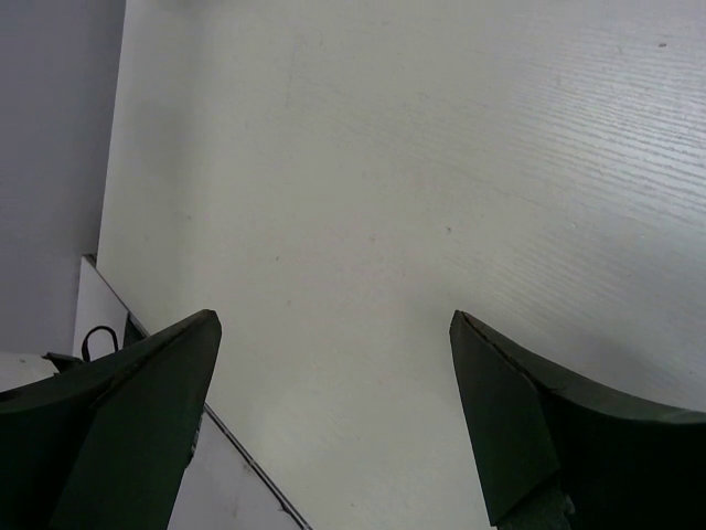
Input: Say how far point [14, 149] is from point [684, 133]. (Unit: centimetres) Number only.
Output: 78.6
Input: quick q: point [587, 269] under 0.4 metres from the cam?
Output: Yes.
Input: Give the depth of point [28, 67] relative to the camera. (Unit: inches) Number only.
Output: 23.2
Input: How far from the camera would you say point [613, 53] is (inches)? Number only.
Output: 9.5
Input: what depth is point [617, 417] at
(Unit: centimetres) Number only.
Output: 6.1
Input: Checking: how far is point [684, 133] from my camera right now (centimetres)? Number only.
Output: 22.5
